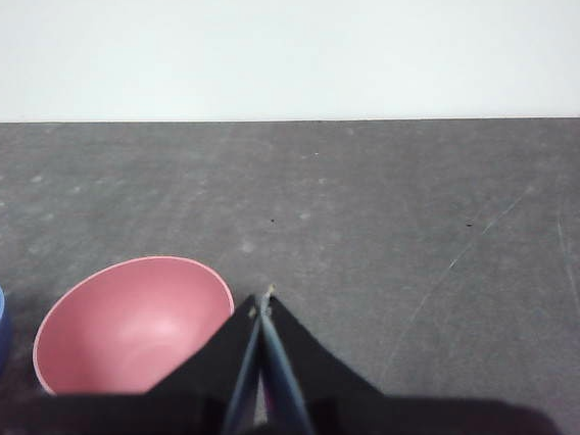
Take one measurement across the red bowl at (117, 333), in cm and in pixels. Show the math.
Physical size ≈ 15.0 cm
Opposite edges: (45, 389), (205, 265)
Size in the image = √((205 - 45)² + (389 - 265)²) = 202 px
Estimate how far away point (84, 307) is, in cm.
39.2
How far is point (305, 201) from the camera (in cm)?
59.4
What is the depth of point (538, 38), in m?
0.680
